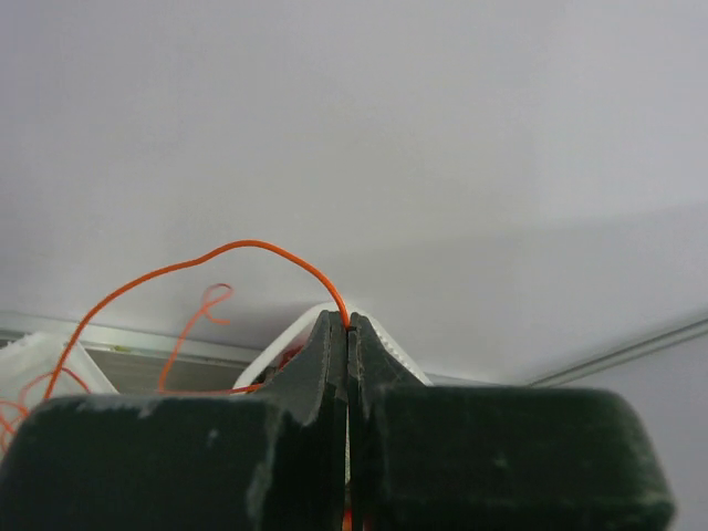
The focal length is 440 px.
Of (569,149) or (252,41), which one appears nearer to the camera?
(252,41)

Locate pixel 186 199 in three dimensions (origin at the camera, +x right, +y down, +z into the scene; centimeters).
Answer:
(-15.0, -6.1, 38.6)

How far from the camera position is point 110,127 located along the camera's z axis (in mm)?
314

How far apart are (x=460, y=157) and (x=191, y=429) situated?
0.39m

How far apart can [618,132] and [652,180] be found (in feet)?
0.34

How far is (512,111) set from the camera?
356 millimetres

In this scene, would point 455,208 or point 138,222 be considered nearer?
point 138,222

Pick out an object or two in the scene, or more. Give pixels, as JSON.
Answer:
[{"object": "orange wire", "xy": [264, 246]}]

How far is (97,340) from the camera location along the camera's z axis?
534 mm

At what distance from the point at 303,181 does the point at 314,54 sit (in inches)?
4.73

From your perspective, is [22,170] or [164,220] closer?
[22,170]

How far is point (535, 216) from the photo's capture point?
482mm

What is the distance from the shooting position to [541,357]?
2.981 feet

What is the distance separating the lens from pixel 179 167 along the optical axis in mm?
355

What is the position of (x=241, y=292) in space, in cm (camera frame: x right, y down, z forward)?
(-13.8, 3.0, 53.1)

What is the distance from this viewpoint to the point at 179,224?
41.1 centimetres

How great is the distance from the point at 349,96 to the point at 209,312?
351 millimetres

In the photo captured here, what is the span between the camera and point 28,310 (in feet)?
1.62
